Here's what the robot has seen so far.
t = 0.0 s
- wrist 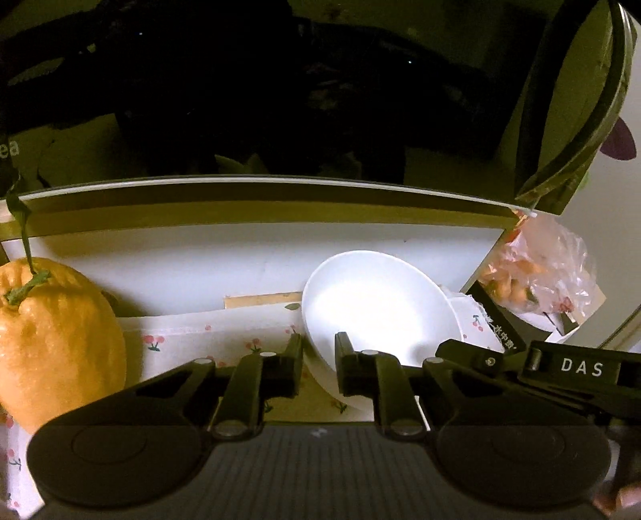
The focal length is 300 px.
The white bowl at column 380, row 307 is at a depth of 21.8 centimetres.
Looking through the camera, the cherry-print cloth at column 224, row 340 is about 19.3 centimetres away.
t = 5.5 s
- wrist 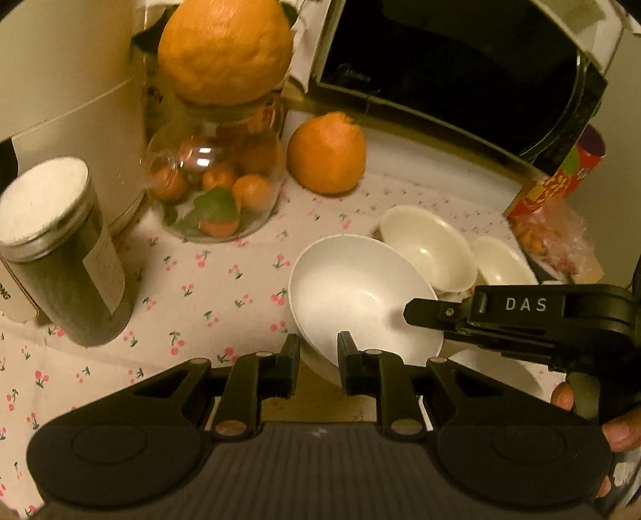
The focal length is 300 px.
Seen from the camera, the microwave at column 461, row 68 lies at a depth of 26.9 centimetres.
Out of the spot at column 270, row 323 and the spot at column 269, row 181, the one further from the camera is the spot at column 269, row 181.
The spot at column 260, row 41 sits 13.8 centimetres from the camera.
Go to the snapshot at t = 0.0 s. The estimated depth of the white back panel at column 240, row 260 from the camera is 20.3 centimetres.
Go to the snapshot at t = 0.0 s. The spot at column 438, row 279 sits 31.6 centimetres from the camera.
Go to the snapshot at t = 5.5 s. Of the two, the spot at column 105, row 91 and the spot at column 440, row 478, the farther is the spot at column 105, row 91.
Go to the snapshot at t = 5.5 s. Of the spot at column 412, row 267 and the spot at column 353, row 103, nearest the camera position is the spot at column 412, row 267.
